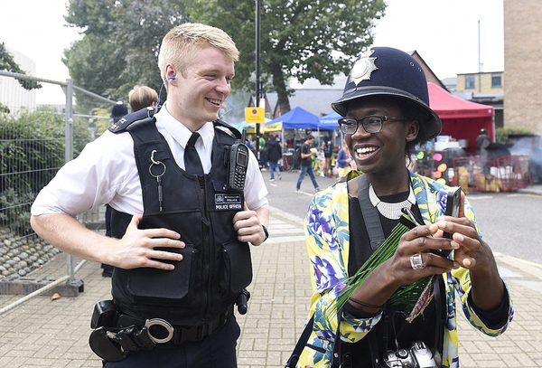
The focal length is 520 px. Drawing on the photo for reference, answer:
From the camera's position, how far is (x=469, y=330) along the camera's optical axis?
4.68 metres

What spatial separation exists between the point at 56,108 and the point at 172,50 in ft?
13.2

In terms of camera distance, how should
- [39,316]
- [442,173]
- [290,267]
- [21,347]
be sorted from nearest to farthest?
[21,347] → [39,316] → [290,267] → [442,173]

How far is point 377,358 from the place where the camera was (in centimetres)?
166

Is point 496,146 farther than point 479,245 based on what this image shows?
Yes

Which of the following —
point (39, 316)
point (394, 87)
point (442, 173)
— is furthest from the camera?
point (442, 173)

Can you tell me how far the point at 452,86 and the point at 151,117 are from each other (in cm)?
7979

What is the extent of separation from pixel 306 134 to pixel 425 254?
31.4 metres

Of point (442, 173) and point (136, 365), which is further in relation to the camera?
point (442, 173)

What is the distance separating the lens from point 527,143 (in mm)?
19828

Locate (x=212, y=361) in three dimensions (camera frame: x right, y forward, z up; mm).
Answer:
(-239, 2119, -726)

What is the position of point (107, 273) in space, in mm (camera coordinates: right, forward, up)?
(-2024, 6410, -1110)

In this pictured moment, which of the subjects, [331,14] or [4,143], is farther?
[331,14]

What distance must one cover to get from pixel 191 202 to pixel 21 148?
365cm

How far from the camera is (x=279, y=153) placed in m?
21.5

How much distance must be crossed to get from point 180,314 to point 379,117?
1050 mm

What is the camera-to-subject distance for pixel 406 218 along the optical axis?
1.54m

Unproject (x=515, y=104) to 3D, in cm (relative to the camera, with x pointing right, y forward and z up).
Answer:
(1158, 2448, 377)

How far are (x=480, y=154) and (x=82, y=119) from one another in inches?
517

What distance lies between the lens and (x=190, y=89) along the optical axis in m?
2.09

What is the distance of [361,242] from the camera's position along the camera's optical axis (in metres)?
1.79

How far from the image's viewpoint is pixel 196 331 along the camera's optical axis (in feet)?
6.66

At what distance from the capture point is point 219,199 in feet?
6.82
